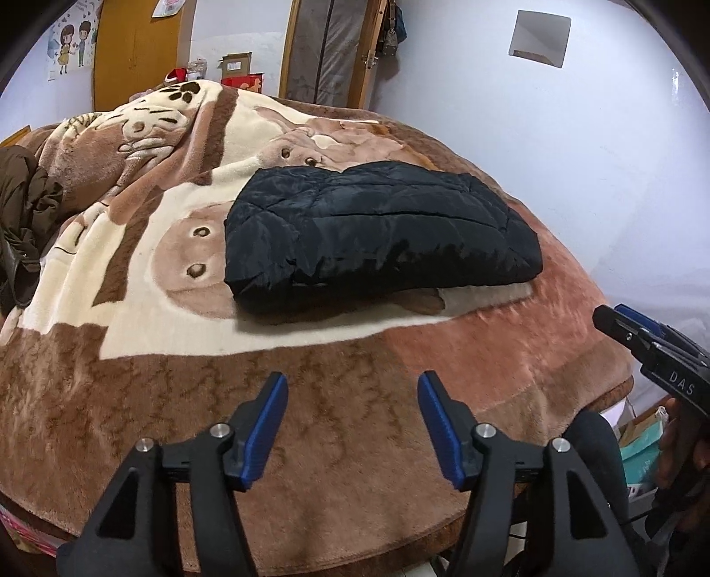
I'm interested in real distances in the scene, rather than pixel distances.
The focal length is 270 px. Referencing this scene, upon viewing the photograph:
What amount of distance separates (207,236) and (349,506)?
441mm

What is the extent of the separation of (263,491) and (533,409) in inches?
12.49

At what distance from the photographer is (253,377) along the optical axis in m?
0.270

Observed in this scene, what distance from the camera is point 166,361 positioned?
0.846ft

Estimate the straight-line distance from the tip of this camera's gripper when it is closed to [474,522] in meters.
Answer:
0.093

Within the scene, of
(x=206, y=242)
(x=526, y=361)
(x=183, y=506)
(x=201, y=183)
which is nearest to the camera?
(x=183, y=506)

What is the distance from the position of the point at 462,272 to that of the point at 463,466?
31.2cm

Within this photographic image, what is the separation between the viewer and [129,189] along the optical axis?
424 millimetres

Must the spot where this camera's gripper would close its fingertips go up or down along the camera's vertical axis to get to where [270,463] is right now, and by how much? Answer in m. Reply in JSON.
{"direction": "down", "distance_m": 0.110}

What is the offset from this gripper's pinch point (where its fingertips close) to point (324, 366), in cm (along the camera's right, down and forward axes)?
(-2.8, 3.3, 16.0)

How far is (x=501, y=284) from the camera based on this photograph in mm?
382

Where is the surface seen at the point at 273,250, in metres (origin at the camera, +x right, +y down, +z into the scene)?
(-0.085, -0.059, 0.287)

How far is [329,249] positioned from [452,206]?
0.191 meters

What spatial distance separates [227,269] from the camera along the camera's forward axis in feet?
0.925

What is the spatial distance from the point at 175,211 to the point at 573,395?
75.0 cm

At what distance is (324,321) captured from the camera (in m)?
0.338

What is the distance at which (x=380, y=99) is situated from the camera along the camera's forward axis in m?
2.168

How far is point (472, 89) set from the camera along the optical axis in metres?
1.177

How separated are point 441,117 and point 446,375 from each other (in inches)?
76.52

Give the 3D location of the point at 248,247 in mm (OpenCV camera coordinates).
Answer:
(-116, -64, 290)

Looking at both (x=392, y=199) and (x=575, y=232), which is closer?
(x=392, y=199)

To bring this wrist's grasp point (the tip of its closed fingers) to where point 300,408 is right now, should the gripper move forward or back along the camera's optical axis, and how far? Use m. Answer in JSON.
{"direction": "forward", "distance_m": 0.122}

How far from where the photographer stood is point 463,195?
0.383m

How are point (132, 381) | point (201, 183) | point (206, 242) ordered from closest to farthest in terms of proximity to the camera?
point (132, 381) < point (206, 242) < point (201, 183)

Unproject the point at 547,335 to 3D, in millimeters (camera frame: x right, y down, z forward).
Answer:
(317, 50, 354)

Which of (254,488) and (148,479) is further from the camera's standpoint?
(254,488)

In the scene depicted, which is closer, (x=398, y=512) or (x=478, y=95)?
(x=398, y=512)
